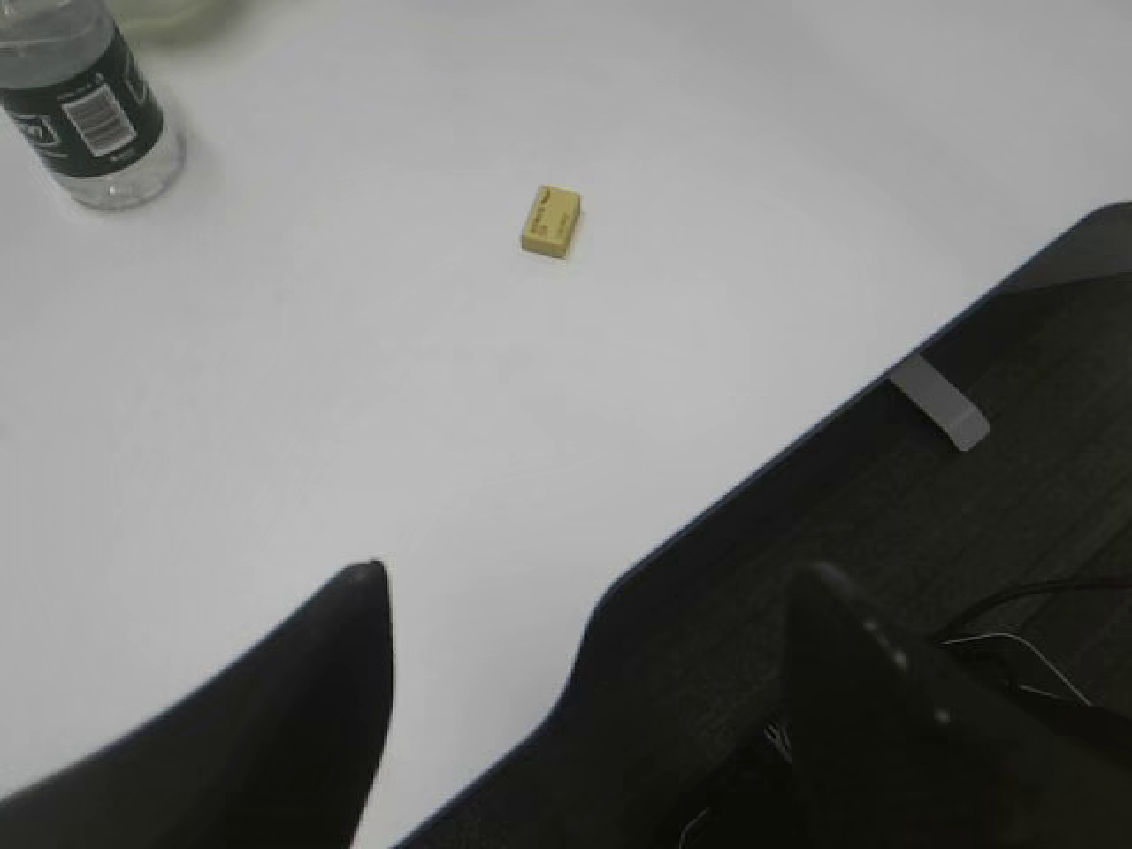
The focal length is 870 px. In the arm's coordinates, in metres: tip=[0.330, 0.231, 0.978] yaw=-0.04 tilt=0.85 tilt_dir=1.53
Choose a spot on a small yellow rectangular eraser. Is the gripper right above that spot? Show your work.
Small yellow rectangular eraser: at (556, 211)
Spot straight below the gripper: (573, 827)
Gap right in the picture: about -0.010 m
Gap up in the picture: about 0.236 m
Picture right, in the arm's axes = (cos(yaw), sin(yaw)) = (cos(-0.04), sin(-0.04)) = (0.999, -0.040)
Picture up, in the arm's axes = (-sin(yaw), cos(yaw)) = (0.040, 0.999)
Move = gap right * picture right + gap up * picture up = -0.010 * (0.999, -0.040) + 0.236 * (0.040, 0.999) = (-0.001, 0.236) m
New position = tip + move = (0.330, 0.231) + (-0.001, 0.236) = (0.329, 0.467) m
Length of the move = sqrt((-0.001)^2 + 0.236^2) = 0.236 m
Lined up (within 0.02 m)? 0.236 >= 0.02, so no
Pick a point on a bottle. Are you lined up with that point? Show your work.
Bottle: at (76, 96)
Spot straight below the gripper: (573, 827)
Gap right in the picture: about -0.198 m
Gap up in the picture: about 0.236 m
Picture right, in the arm's axes = (cos(yaw), sin(yaw)) = (cos(-0.04), sin(-0.04)) = (0.999, -0.040)
Picture up, in the arm's axes = (-sin(yaw), cos(yaw)) = (0.040, 0.999)
Move = gap right * picture right + gap up * picture up = -0.198 * (0.999, -0.040) + 0.236 * (0.040, 0.999) = (-0.188, 0.244) m
New position = tip + move = (0.330, 0.231) + (-0.188, 0.244) = (0.142, 0.475) m
Length of the move = sqrt((-0.188)^2 + 0.244^2) = 0.308 m
Lined up (within 0.02 m)? 0.308 >= 0.02, so no
